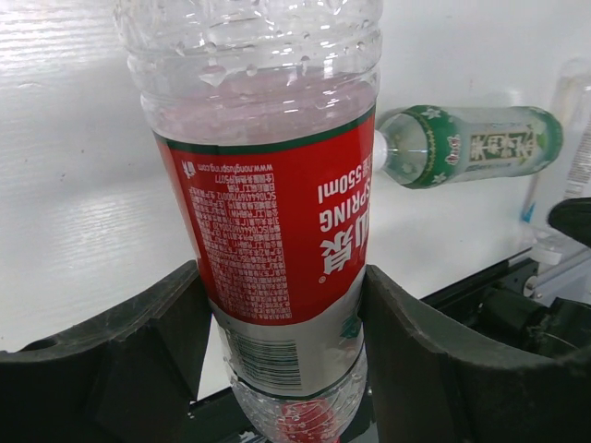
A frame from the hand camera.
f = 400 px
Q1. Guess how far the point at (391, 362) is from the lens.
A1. Approx. 9.4 centimeters

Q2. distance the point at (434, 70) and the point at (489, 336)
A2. Approx. 31.1 centimeters

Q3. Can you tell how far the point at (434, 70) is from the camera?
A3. Approx. 34.6 centimeters

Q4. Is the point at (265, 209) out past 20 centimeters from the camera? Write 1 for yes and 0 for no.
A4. 0

